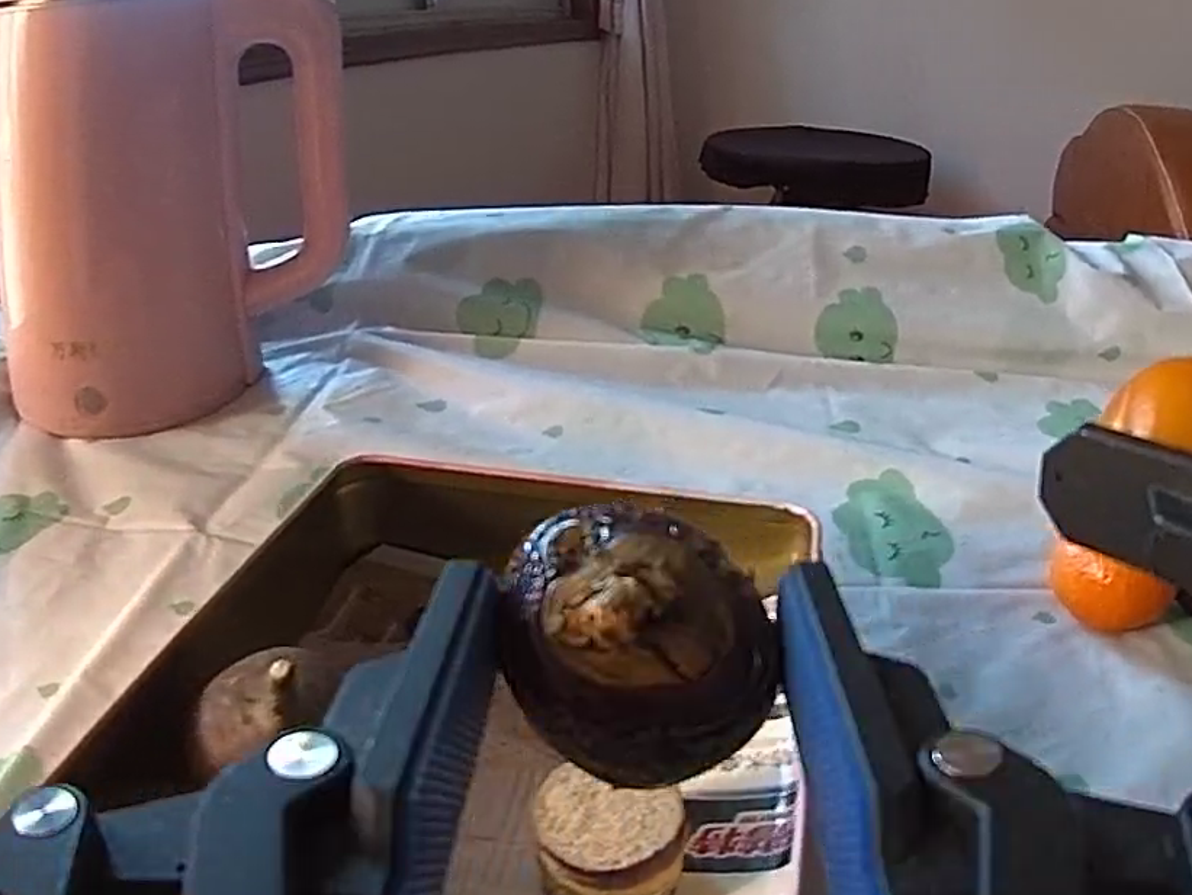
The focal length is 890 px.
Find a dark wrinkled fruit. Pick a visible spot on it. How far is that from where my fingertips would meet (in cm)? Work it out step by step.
Where the fingertips would meet: at (633, 593), depth: about 13.1 cm
Dark wrinkled fruit: at (641, 650), depth: about 10.5 cm
Ahead = object depth - fingertip depth = 10.5 - 13.1 = -2.6 cm
Right of the fingertips: about 0.1 cm
Down from the fingertips: about 0.0 cm
Distance = sqrt(ahead^2 + right^2 + down^2) = sqrt((-2.6)^2 + 0.1^2 + 0.0^2) = 2.6 cm
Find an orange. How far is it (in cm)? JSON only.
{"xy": [1099, 590], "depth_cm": 24.5}
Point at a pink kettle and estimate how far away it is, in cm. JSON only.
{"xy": [132, 289], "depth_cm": 36.1}
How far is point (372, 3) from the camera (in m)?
1.624
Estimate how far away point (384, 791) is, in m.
0.073
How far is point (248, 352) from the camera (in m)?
0.425
